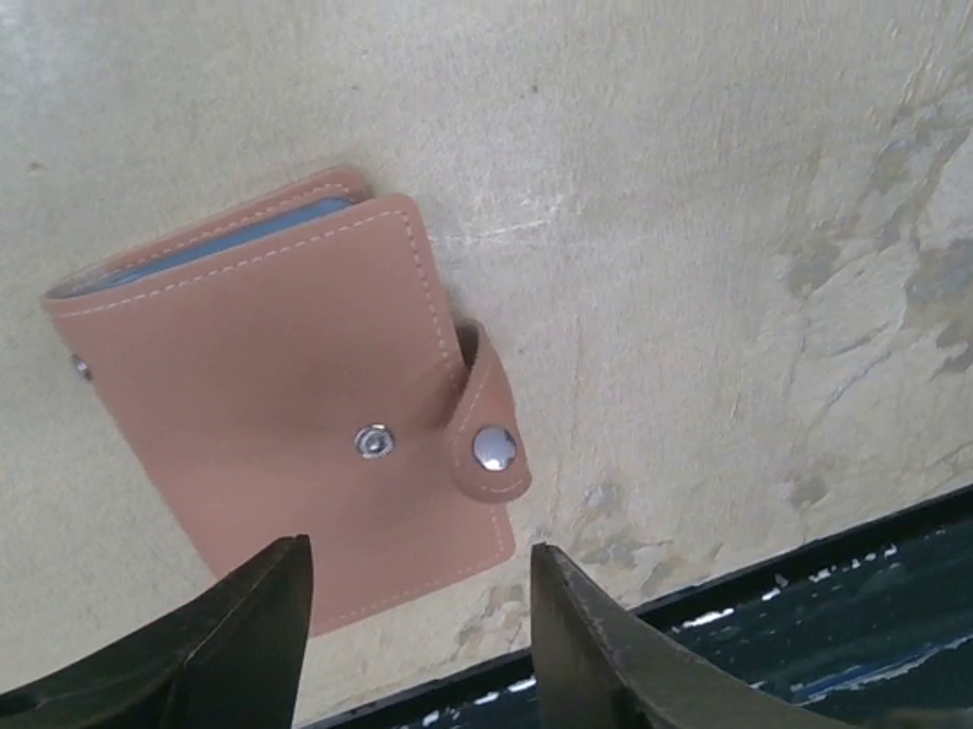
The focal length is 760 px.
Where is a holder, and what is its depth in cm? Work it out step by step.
Position in the image: (282, 416)
Endpoints: (211, 219), (414, 596)
Apparent size = √((414 - 211)² + (596 - 219)²) = 428 px
Real size ≈ 10.6 cm
Depth = focal length × real size / apparent size = 760 × 10.6 / 428 = 18.8 cm
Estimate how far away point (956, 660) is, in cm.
30.8
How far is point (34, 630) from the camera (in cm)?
20.8
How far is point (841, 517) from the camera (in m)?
0.26
